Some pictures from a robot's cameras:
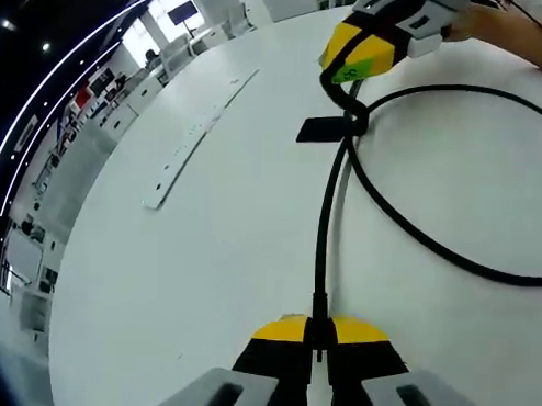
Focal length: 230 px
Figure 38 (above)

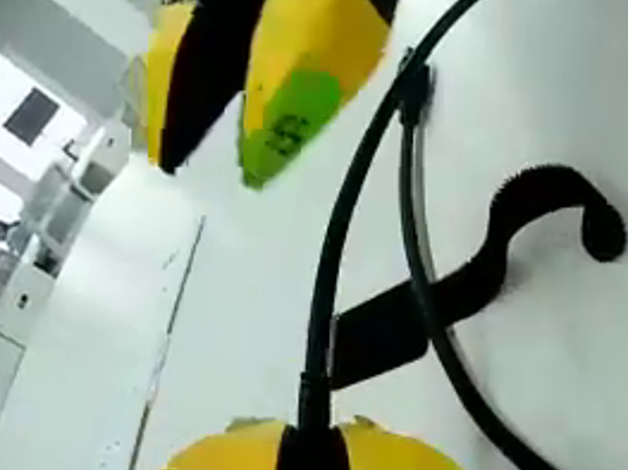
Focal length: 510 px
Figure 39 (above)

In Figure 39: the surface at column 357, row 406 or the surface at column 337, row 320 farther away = surface at column 337, row 320
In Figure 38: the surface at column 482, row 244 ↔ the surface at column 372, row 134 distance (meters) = 0.122
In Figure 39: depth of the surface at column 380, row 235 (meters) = 0.218
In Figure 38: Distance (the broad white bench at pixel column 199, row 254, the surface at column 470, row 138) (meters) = 0.247
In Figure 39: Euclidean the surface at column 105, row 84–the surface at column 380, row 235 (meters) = 4.419
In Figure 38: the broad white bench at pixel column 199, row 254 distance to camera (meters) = 0.195
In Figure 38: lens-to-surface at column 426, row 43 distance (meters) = 0.111
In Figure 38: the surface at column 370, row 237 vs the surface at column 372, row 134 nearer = surface at column 370, row 237
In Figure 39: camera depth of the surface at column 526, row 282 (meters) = 0.146
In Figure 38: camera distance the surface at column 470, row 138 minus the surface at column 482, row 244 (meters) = 0.034
